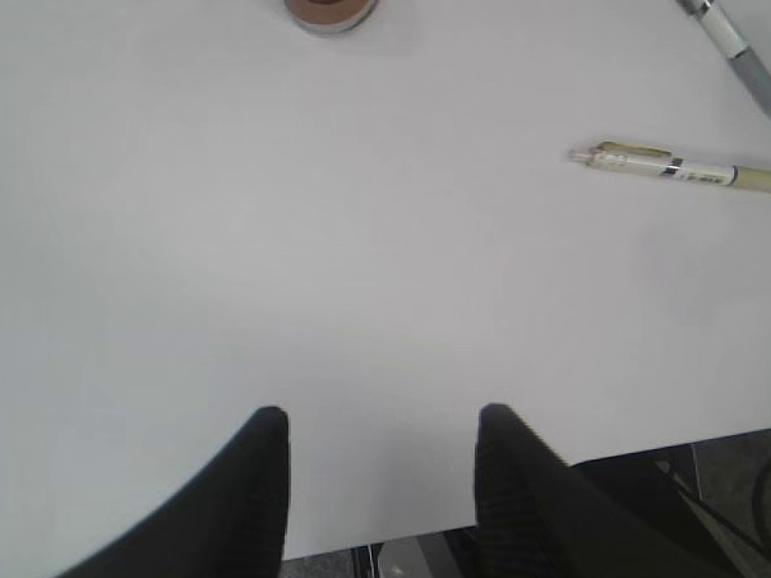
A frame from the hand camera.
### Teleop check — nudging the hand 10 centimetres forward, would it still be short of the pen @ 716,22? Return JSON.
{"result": true}

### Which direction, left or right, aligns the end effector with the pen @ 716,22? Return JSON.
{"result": "right"}

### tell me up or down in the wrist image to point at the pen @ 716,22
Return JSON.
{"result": "up"}

